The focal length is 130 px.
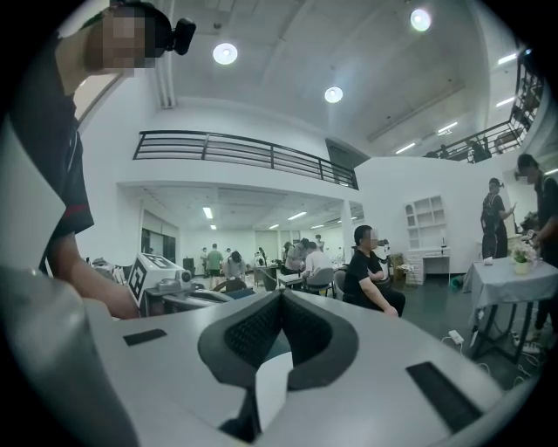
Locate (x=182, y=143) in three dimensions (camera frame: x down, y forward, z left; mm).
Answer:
(-2035, 2460, 2393)

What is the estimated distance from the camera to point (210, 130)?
2845 mm

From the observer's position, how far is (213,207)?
450.7 centimetres

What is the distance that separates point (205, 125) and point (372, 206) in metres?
5.830

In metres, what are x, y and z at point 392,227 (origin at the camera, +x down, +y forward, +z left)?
(-0.001, 3.437, -3.495)

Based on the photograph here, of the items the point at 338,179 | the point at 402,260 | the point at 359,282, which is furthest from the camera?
the point at 338,179

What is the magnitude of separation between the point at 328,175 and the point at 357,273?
4.047 m

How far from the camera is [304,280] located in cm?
234.6

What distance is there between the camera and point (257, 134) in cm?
344.1

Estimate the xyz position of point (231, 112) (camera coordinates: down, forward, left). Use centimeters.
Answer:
(-356.2, 319.2, 153.8)

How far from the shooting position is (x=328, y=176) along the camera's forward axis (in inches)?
162.96

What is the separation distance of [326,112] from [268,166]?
3.811 meters

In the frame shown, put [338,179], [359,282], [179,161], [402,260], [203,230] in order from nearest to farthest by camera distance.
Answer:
1. [359,282]
2. [179,161]
3. [402,260]
4. [338,179]
5. [203,230]

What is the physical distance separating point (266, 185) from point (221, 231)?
502.7 cm

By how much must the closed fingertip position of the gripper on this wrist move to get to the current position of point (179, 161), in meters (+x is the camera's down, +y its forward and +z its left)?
(-1.471, 2.140, 2.174)

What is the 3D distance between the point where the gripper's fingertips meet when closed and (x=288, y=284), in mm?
2823

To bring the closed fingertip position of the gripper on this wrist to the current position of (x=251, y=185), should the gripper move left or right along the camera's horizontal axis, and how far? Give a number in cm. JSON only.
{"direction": "left", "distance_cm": 65.7}

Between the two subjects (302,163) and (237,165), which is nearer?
(237,165)

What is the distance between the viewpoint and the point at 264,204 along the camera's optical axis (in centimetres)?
464.4

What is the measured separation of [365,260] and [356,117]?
275.65 inches

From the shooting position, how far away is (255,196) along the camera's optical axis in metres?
3.956

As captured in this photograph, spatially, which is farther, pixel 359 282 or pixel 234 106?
pixel 234 106

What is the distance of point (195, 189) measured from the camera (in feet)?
10.223

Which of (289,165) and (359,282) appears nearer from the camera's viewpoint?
(359,282)

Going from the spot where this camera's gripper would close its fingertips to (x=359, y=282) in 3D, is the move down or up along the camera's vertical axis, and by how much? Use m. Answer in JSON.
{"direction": "down", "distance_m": 0.481}

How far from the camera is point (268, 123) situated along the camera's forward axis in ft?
12.105

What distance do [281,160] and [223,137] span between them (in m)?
1.684
